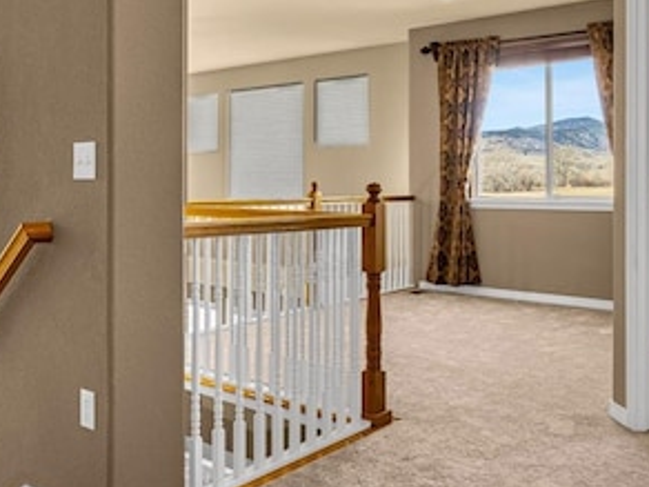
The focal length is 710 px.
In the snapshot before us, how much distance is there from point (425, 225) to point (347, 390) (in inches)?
166

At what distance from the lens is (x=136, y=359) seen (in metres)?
2.25

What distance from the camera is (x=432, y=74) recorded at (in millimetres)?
7060

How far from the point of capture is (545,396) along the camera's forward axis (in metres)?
3.70

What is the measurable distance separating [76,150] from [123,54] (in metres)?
0.34

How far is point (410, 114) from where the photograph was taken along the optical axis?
23.8 ft

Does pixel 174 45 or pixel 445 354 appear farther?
pixel 445 354

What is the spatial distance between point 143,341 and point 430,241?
17.0 ft

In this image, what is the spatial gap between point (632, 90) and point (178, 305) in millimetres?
2120

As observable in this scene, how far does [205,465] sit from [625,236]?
2023 millimetres

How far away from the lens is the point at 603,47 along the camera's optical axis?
5781 millimetres

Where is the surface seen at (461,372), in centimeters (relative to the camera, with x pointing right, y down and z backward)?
(81, 75, -421)

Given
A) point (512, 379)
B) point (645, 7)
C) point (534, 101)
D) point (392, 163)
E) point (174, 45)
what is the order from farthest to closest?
point (392, 163), point (534, 101), point (512, 379), point (645, 7), point (174, 45)

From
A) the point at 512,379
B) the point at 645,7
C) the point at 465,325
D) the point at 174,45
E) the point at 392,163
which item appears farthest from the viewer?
the point at 392,163

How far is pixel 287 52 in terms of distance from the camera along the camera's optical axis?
27.5 ft

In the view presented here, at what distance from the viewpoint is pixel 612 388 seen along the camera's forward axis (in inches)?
138

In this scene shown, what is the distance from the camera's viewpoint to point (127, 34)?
2.14 m

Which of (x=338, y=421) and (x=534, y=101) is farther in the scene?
(x=534, y=101)

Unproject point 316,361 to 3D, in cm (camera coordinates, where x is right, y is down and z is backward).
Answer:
(-3, 49, -309)

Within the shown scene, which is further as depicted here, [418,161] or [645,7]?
[418,161]

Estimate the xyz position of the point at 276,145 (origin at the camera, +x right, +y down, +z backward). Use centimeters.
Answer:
(-60, -127, -908)

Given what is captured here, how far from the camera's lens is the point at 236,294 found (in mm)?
2764

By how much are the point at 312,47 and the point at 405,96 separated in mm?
1293
